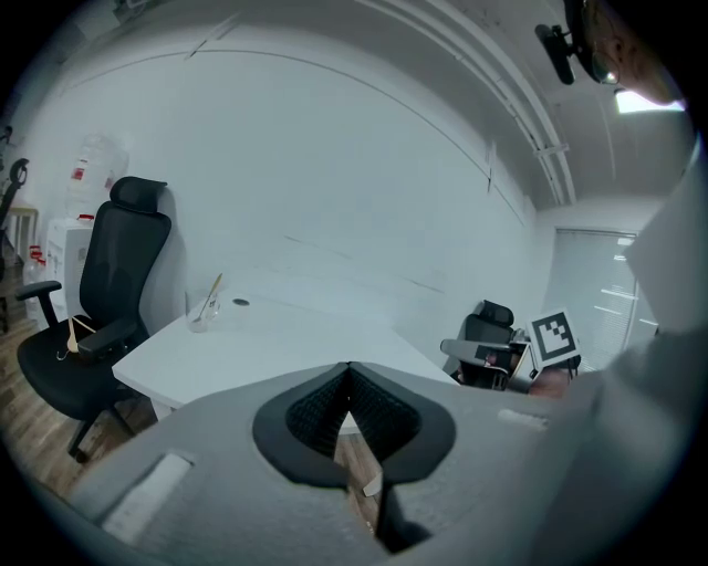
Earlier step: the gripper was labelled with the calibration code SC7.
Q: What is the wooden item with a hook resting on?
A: The seat of a black office chair
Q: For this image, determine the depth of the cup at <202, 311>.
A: 34.2 cm
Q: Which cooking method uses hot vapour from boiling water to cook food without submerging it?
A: Steaming
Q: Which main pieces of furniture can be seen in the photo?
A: Office chairs and a white table
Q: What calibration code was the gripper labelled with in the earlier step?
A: The gripper was labelled with the calibration code SC7.
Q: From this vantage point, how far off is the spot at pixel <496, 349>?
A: 17.4 cm
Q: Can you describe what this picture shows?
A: A fisheye view from a gripper shows a white-walled room with a white table, black office chairs, a water dispenser and part of a person's face at the upper right.
